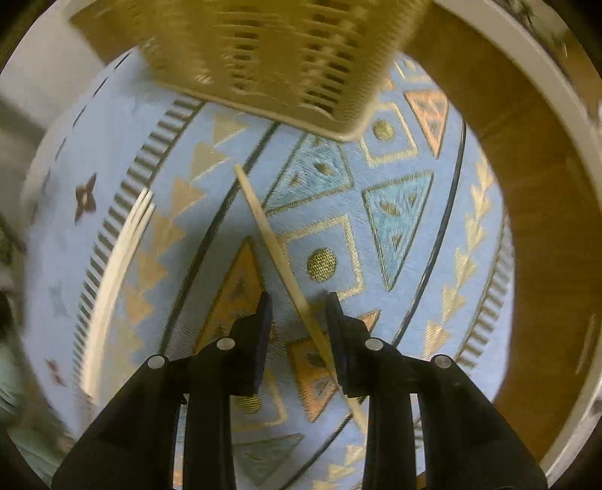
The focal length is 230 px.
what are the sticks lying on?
They're on a fabric surface printed or woven with triangles, squares and stripes.
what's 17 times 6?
17 times 6 is 102.
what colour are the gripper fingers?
The gripper fingers are black.
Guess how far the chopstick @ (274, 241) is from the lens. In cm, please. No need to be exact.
12 cm
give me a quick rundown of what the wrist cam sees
A black two-fingered gripper is over a patterned fabric surface, with a thin pale stick lying between its fingers. More pale sticks lie off to the left, and part of a yellowish slotted plastic container shows at the top. There's a brown, curved area on the right.
